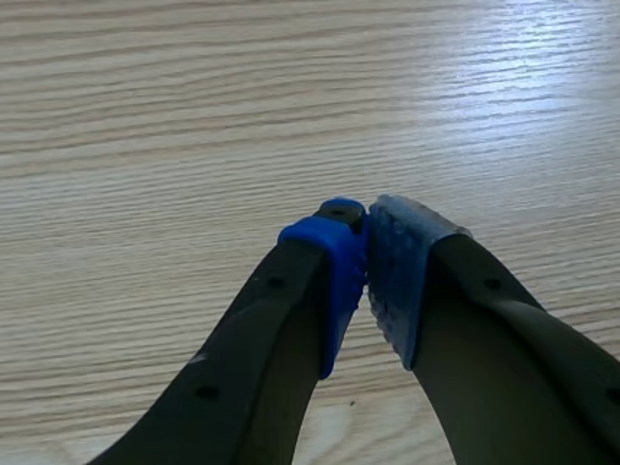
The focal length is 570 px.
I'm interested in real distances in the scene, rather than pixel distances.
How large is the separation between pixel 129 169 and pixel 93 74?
4.0cm

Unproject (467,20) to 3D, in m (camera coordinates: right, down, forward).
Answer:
(0.058, -0.078, 0.204)

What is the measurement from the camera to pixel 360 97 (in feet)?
0.65

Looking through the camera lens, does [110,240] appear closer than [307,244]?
No

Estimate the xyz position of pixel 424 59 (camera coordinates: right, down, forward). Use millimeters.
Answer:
(41, -63, 201)

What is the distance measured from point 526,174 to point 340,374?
9.2cm

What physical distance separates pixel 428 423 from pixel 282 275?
105 mm

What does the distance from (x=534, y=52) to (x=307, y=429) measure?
0.15m

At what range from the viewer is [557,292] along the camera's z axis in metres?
0.18

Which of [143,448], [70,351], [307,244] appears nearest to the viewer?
[143,448]

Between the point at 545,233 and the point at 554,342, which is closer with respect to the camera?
the point at 554,342

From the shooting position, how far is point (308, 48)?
204 mm

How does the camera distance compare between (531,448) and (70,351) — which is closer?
(531,448)

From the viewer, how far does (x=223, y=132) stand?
0.651 feet

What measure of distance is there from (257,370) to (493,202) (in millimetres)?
140

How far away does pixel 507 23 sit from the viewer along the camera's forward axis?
0.20 m

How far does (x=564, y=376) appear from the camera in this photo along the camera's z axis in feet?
0.23

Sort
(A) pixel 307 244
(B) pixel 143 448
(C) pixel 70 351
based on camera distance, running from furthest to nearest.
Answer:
(C) pixel 70 351, (A) pixel 307 244, (B) pixel 143 448

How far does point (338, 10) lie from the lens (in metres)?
0.21

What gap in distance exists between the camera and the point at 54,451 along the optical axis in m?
0.18

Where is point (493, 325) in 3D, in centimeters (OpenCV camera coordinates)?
(2.6, 1.3, 8.2)

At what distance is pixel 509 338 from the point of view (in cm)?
7.9

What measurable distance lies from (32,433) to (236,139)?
114mm
